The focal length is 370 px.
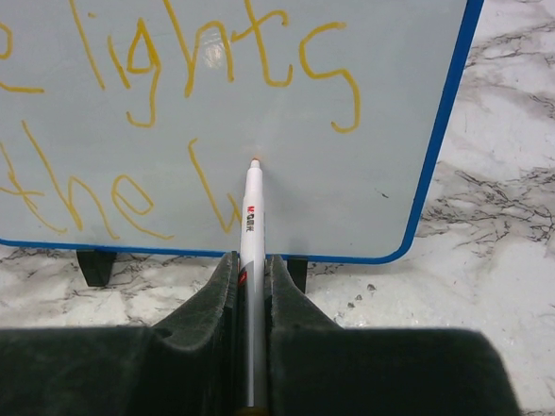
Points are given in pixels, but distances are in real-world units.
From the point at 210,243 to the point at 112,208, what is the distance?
64 mm

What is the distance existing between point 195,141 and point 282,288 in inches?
4.38

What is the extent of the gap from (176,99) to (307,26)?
6.9 cm

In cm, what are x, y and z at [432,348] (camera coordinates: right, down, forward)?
(1.4, 1.3, 3.3)

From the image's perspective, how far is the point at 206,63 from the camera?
6.49 inches

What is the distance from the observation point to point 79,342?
1.30 inches

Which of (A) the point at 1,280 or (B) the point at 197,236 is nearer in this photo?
(B) the point at 197,236

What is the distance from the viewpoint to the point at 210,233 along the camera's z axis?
0.773ft

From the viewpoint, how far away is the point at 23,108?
0.610 ft

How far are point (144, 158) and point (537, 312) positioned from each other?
10.36 inches

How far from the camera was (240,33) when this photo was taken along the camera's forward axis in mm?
156

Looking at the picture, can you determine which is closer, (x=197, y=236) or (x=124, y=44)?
(x=124, y=44)

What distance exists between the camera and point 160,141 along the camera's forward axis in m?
0.19

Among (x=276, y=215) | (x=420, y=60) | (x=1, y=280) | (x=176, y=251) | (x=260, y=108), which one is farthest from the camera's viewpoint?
(x=1, y=280)

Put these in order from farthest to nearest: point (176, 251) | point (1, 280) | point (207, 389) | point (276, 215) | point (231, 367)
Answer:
point (1, 280) → point (176, 251) → point (276, 215) → point (231, 367) → point (207, 389)

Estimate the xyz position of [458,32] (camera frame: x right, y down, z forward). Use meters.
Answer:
(0.071, -0.069, 0.147)

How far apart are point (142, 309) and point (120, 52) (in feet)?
0.56

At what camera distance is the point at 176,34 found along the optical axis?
0.16 meters

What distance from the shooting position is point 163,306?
258 millimetres

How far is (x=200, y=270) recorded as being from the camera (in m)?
0.27

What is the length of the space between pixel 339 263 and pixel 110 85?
0.18 m

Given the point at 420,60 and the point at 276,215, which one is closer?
the point at 420,60

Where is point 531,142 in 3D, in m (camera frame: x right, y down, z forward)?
(0.202, -0.052, 0.295)
